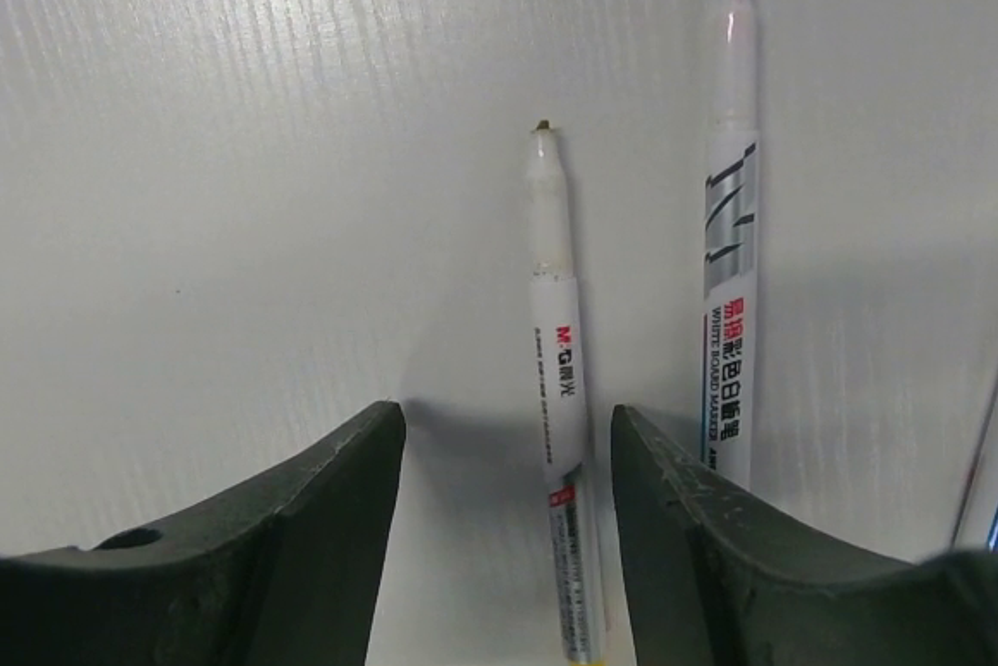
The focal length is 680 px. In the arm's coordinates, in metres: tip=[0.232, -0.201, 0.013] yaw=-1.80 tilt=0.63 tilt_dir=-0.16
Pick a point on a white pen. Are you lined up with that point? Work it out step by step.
White pen: at (554, 291)
Going straight down, the gripper lands at: (537, 422)
Error right in the image ≈ 0.004 m
Error up in the image ≈ 0.030 m
Image right, in the arm's axes = (cos(yaw), sin(yaw)) = (cos(-1.80), sin(-1.80)) = (-0.227, -0.974)
Image up, in the arm's axes = (-sin(yaw), cos(yaw)) = (0.974, -0.227)
Move = error right · image right + error up · image up = 0.004 · (-0.227, -0.974) + 0.030 · (0.974, -0.227) = (0.028, -0.011) m
Goal = tip + move = (0.232, -0.201) + (0.028, -0.011) = (0.260, -0.212) m
Distance to move = √(0.028² + (-0.011)²) = 0.030 m
Lined up (within 0.02 m)? 0.030 ≥ 0.02, so no
